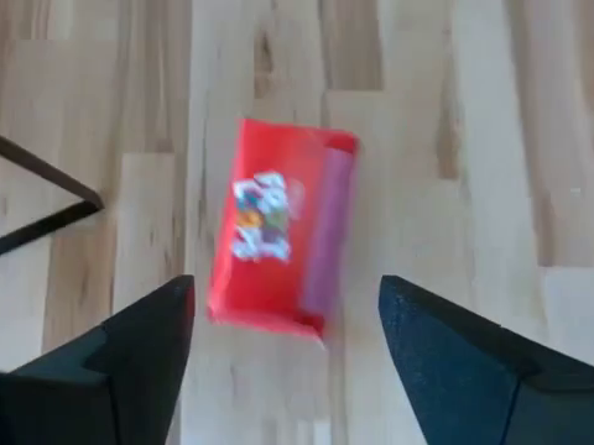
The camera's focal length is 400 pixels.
Query: would the red cereal box at column 274, row 286 be more than 20 mm across
Result: yes
Query: What does the red cereal box at column 274, row 286 measure lengthwise?
Result: 68 mm
